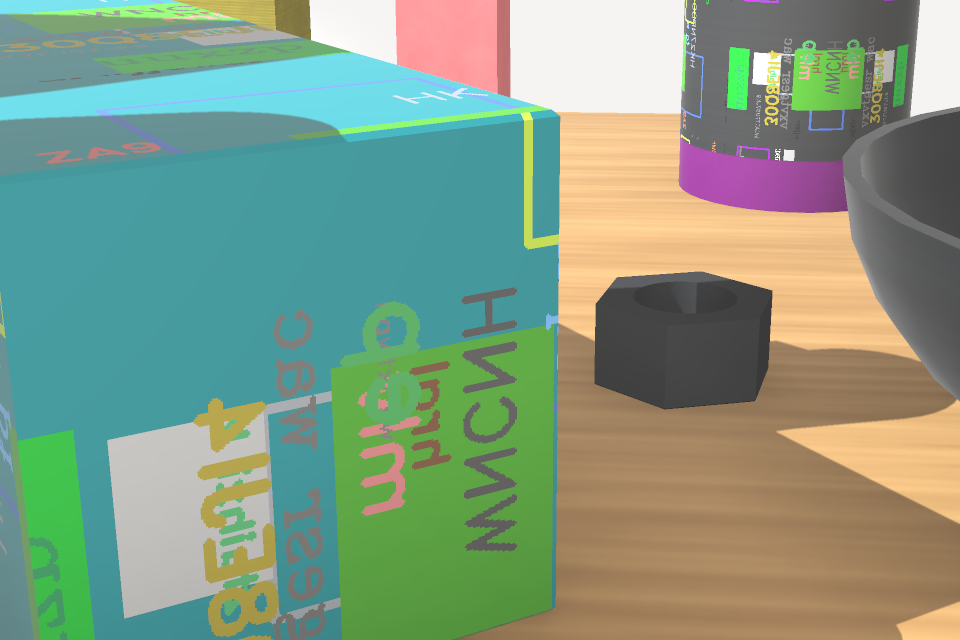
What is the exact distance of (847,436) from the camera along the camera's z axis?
27.2 cm

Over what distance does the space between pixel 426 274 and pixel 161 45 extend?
0.09 meters

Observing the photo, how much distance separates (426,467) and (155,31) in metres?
0.11

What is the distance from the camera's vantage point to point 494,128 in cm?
18.5

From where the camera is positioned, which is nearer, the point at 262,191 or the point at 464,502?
the point at 262,191

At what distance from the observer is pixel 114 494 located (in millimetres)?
172

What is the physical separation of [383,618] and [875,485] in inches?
3.83

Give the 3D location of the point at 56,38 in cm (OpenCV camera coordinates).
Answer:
(-7.3, -4.8, 25.5)

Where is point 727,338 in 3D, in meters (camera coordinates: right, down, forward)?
(0.047, 0.004, 0.282)

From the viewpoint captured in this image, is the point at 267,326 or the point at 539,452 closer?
the point at 267,326

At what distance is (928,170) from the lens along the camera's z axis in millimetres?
291

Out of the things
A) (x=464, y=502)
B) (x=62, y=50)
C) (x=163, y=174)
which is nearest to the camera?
(x=163, y=174)

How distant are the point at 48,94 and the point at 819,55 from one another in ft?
0.85

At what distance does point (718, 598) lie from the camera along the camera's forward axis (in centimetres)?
21.6

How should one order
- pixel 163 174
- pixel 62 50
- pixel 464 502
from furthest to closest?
1. pixel 62 50
2. pixel 464 502
3. pixel 163 174

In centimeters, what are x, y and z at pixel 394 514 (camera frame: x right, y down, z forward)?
(-1.1, 2.5, 19.3)

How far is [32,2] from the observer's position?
30.6cm

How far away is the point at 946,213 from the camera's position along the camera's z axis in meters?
0.29

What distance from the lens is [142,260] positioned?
16.6 cm

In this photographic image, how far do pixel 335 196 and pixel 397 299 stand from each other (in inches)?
0.64

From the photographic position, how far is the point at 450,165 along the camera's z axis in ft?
0.60

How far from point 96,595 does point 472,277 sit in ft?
0.20

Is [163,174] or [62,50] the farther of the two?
[62,50]
